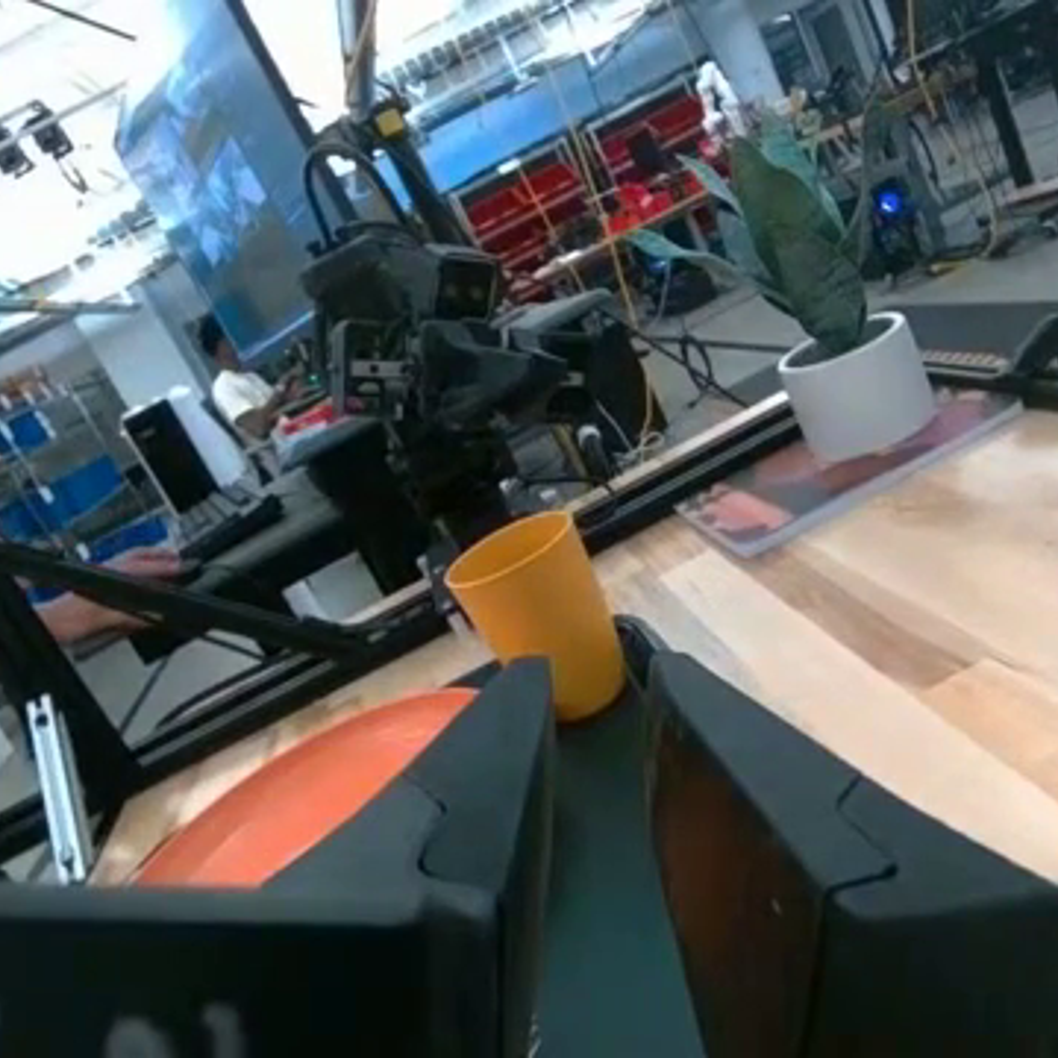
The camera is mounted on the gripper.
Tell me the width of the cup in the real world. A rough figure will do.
The cup is roughly 68 mm across.
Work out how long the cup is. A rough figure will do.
From one end to the other, the cup is roughly 123 mm.
